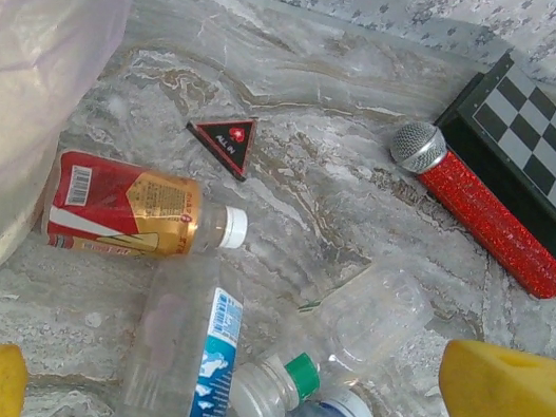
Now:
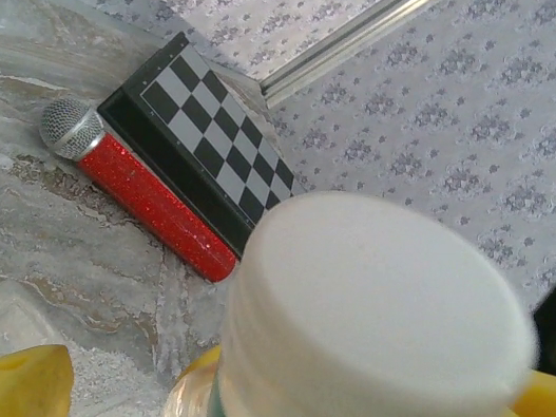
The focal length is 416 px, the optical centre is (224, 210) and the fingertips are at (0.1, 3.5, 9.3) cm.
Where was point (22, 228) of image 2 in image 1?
[379, 224]
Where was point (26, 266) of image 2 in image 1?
[383, 253]
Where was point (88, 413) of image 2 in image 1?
[428, 381]
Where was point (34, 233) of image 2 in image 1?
[387, 229]
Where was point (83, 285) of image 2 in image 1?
[423, 276]
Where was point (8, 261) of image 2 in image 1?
[372, 247]
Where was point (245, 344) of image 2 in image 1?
out of view
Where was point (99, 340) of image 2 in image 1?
[436, 325]
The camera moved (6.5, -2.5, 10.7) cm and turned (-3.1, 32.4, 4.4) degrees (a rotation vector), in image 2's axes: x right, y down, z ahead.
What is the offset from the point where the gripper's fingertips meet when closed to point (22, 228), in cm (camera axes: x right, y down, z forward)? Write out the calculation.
Match in image 1: (379, 224)
Lens distortion: small
Corrected for the turn = (379, 224) rotated by (3.1, -32.4, -4.4) degrees = (136, 198)
Parallax in x = 136 − 22 = 114 px
Pixels from centre = 136 − 224 = -88 px
Depth = (focal length × move right − pixels from centre × move ahead) / parallax = (416 × 6.5 − (-88) × 10.7) / 114 = (2704 − (-941.6)) / 114 = 3645.6 / 114 = 32.0 cm
Right of the camera = (x − centre x) × depth / focal length = (22 − 224) × 32.0 / 416 = -15.5 cm
Down from the camera = (y − centre y) × depth / focal length = (228 − 210) × 32.0 / 416 = 1.4 cm
From the fingertips = (right, down, depth) − fingertips = (-15.5, 1.4, 32.0) − (0.1, 3.5, 9.3) = (-15.6, -2.1, 22.7) cm
Is that point where the fingertips would close? no
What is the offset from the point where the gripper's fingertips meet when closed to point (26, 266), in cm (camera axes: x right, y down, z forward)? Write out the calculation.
Match in image 1: (383, 253)
Lens distortion: small
Corrected for the turn = (383, 253) rotated by (3.1, -32.4, -4.4) degrees = (141, 226)
Parallax in x = 141 − 26 = 115 px
Pixels from centre = 141 − 224 = -83 px
Depth = (focal length × move right − pixels from centre × move ahead) / parallax = (416 × 6.5 − (-83) × 10.7) / 115 = (2704 − (-888.1)) / 115 = 3592.1 / 115 = 31.2 cm
Right of the camera ≈ -15.0 cm
Down from the camera ≈ 4.2 cm
From the fingertips = (right, down, depth) − fingertips = (-15.0, 4.2, 31.2) − (0.1, 3.5, 9.3) = (-15.1, 0.7, 21.9) cm
Is that point where the fingertips would close? no
